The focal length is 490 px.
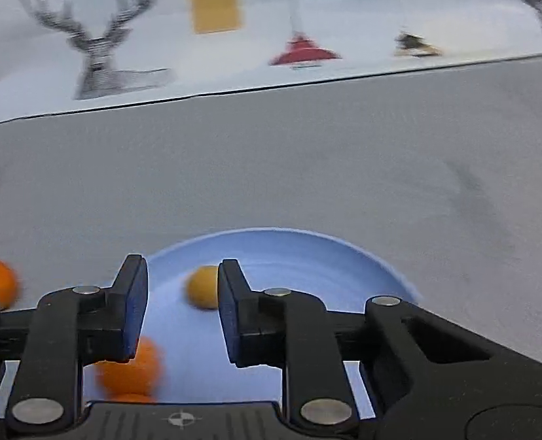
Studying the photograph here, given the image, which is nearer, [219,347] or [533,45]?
[219,347]

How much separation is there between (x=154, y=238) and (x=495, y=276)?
24.0cm

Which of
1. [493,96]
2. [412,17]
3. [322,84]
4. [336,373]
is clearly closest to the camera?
[336,373]

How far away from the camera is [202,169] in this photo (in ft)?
1.354

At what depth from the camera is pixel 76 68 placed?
568mm

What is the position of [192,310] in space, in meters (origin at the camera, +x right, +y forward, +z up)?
(-0.047, 0.296, -0.056)

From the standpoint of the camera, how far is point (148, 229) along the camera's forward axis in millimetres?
361

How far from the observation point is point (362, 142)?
420 mm

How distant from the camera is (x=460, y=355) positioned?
3.24 inches

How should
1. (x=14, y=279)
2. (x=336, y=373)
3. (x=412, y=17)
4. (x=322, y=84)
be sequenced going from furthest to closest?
(x=412, y=17) → (x=322, y=84) → (x=14, y=279) → (x=336, y=373)

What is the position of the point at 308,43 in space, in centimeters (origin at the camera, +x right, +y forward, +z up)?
(5.0, 56.6, 21.1)

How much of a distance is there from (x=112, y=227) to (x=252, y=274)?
0.414 feet

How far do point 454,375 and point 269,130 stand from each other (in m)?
0.395

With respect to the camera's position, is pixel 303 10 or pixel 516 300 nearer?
pixel 516 300

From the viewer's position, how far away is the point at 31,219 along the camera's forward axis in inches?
14.74

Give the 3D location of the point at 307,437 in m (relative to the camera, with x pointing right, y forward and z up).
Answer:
(0.006, 0.058, -0.028)

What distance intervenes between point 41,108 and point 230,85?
0.747 ft

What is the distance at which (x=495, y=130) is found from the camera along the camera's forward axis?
1.352 ft

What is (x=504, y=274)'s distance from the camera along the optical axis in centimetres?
29.3

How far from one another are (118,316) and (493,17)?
0.640 m

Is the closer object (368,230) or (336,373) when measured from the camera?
(336,373)

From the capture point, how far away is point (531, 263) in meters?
0.295

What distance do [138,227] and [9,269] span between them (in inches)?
4.08
